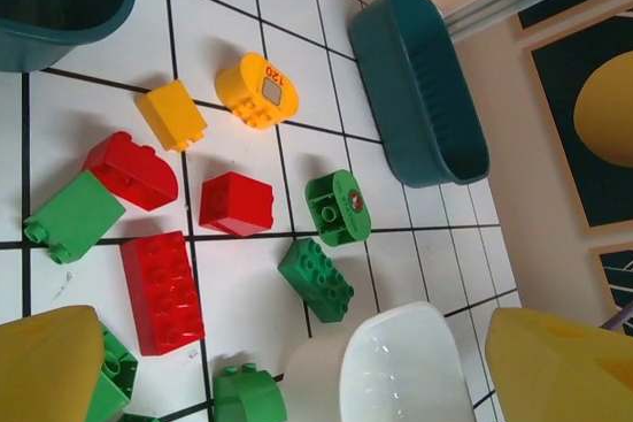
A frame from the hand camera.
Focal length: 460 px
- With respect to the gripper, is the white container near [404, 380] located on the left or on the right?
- Right.
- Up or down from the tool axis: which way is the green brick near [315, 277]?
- Down.
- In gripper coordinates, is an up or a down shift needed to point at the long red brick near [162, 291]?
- Down.
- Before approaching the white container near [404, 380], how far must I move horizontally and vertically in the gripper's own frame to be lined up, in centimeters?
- Right: 10 centimeters, down: 26 centimeters.
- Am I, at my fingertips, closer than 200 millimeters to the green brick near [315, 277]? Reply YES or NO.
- NO.
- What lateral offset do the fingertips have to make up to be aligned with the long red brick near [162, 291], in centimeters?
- Left: 7 centimeters.
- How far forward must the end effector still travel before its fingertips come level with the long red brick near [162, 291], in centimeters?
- 12 centimeters.
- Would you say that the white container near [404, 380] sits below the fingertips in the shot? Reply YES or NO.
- YES.
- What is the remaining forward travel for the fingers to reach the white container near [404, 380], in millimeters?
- 196 millimeters.
